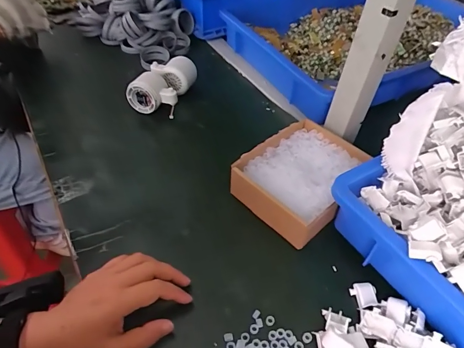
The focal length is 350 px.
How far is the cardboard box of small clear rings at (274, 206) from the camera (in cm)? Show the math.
Edge pixels: (331, 131), (259, 218)
Physical size ≈ 16.2 cm
Size in the image = √((331 - 259)² + (218 - 131)²) = 113 px
Depth = focal length · physical size / size in the image = 350 · 16.2 / 113 = 50.2 cm
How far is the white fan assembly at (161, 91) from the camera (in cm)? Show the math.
Edge pixels: (179, 56), (144, 114)
Physical size ≈ 12.2 cm
Size in the image = √((179 - 144)² + (114 - 56)²) = 68 px
Depth = focal length · physical size / size in the image = 350 · 12.2 / 68 = 62.8 cm
